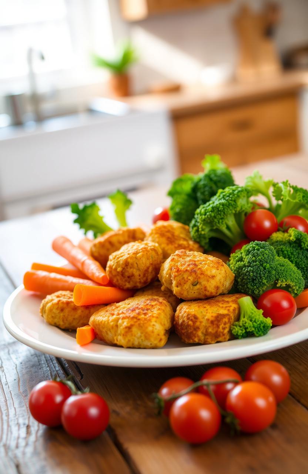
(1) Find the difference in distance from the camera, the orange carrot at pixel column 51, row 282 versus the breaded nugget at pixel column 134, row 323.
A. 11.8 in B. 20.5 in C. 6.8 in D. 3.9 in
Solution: D
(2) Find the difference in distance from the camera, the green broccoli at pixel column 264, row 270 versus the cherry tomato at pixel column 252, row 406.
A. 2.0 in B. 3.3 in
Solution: B
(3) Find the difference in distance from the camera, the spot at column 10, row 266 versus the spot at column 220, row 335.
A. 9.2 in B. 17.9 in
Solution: A
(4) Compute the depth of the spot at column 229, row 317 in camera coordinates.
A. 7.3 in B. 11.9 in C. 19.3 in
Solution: C
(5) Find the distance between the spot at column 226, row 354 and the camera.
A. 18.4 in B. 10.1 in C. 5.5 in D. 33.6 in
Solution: A
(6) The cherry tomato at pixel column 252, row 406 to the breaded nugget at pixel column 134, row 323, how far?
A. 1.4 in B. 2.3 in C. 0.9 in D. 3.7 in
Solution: D
